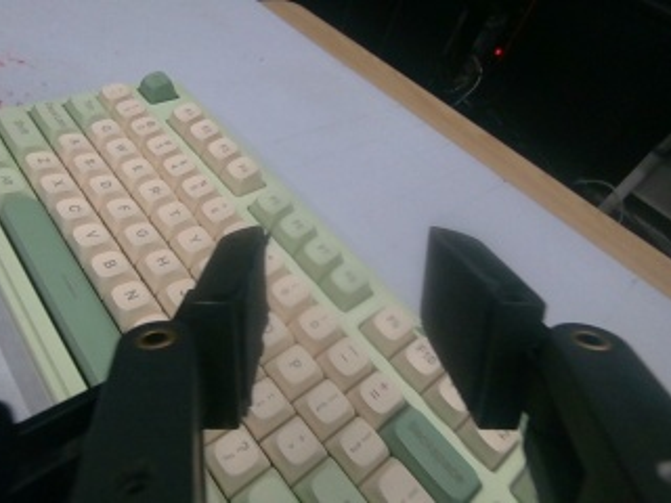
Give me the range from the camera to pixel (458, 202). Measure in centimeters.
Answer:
Somewhere near 34.7cm.
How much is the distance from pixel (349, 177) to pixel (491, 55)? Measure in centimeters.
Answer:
~163.0cm
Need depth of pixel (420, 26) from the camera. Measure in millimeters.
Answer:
About 1568mm from the camera.
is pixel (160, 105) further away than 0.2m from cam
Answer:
Yes
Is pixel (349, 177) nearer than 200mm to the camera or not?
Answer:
No
